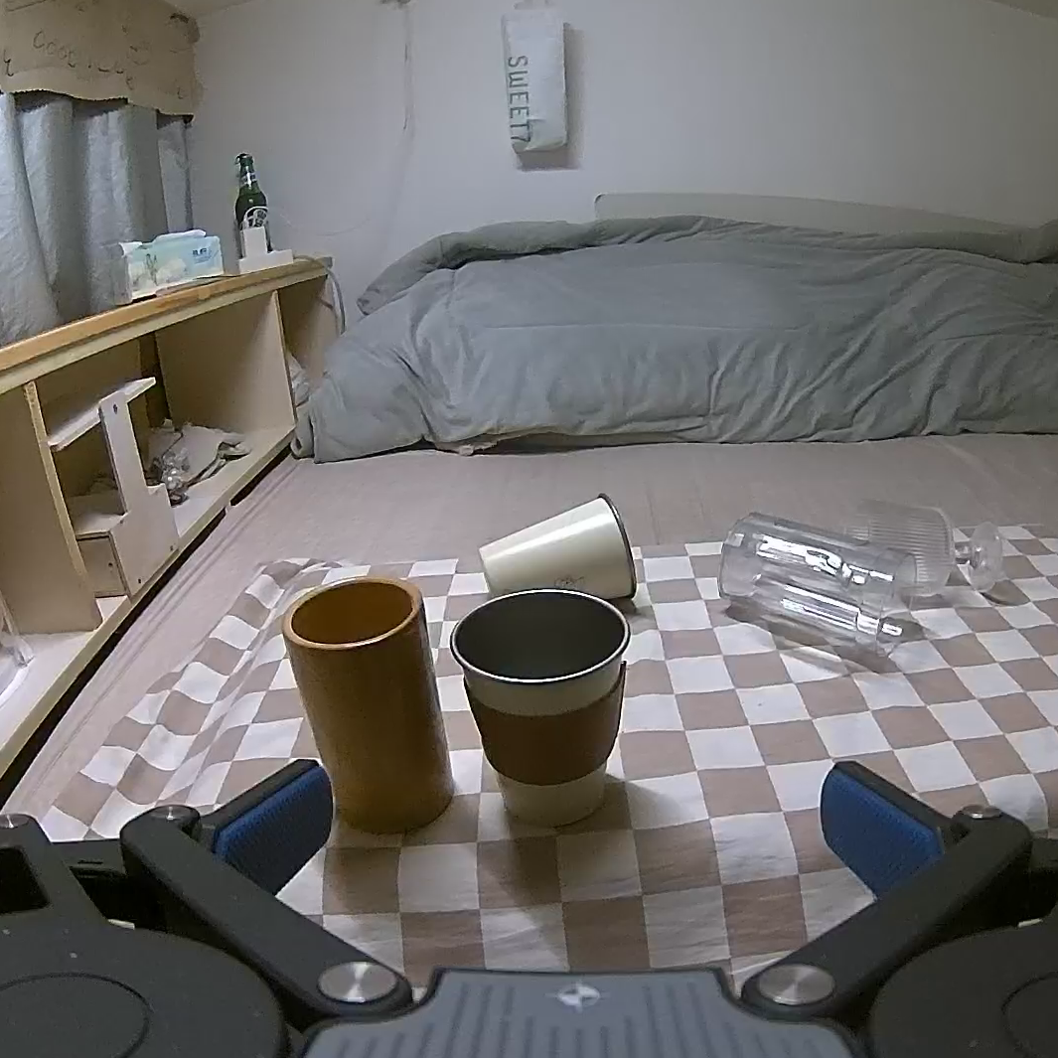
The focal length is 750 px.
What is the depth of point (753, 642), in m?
0.528
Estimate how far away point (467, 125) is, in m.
1.312
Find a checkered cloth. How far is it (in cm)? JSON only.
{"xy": [1055, 704], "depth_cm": 42.9}
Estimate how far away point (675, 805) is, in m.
0.390
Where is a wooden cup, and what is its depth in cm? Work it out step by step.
Location: (338, 620)
Edges: (346, 581), (392, 831)
Span in pixels = √((392 - 346)² + (831 - 581)²) = 254 px
True span ≈ 13.6 cm
Distance = focal length · true span / span in pixels = 750 · 13.6 / 254 = 40.2 cm
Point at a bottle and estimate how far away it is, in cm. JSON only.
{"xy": [249, 198], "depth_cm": 129.9}
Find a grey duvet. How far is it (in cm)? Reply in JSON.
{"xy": [625, 328], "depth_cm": 118.4}
